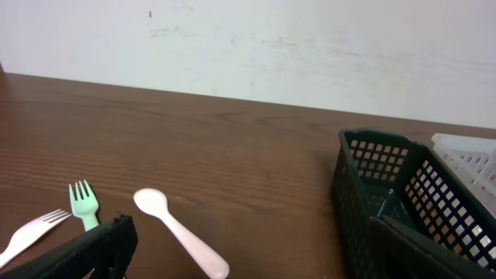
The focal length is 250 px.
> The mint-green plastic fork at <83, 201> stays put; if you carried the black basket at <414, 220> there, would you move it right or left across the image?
left
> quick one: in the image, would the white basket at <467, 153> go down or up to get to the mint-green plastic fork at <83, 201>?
down
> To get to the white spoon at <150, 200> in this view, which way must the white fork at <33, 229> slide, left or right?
right
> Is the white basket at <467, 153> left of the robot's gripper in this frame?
Nope
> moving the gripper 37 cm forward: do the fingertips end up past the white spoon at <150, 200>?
Yep
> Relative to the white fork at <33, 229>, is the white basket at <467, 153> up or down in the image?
up
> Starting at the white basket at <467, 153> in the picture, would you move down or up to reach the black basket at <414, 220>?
down
